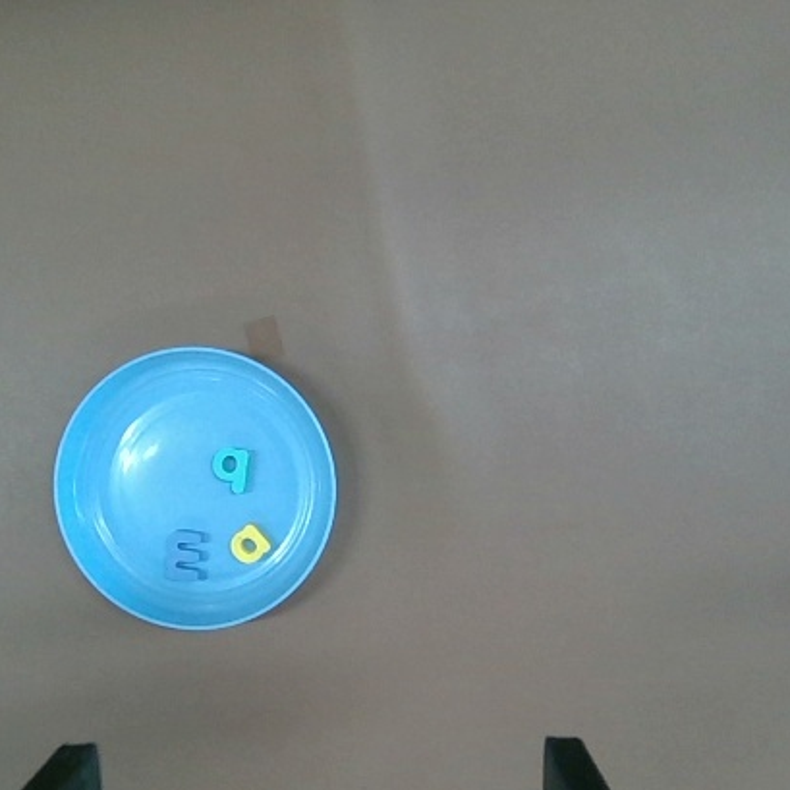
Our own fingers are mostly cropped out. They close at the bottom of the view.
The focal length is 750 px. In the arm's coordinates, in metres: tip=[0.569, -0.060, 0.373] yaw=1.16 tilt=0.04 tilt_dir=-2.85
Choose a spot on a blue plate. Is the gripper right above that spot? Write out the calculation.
Blue plate: pixel (194, 472)
Going straight down, the gripper lands at: (373, 527)
Gap right in the image ≈ -0.128 m
Gap up in the image ≈ 0.043 m
Image right, in the arm's axes = (cos(yaw), sin(yaw)) = (cos(1.16), sin(1.16)) = (0.399, 0.917)
Image up, in the arm's axes = (-sin(yaw), cos(yaw)) = (-0.917, 0.399)
Move = gap right * image right + gap up * image up = -0.128 * (0.399, 0.917) + 0.043 * (-0.917, 0.399) = (-0.091, -0.100) m
Target = tip + move = (0.569, -0.060) + (-0.091, -0.100) = (0.478, -0.160) m
Distance to move = sqrt((-0.091)^2 + (-0.100)^2) = 0.135 m
Lined up (within 0.02 m)? 0.135 >= 0.02, so no
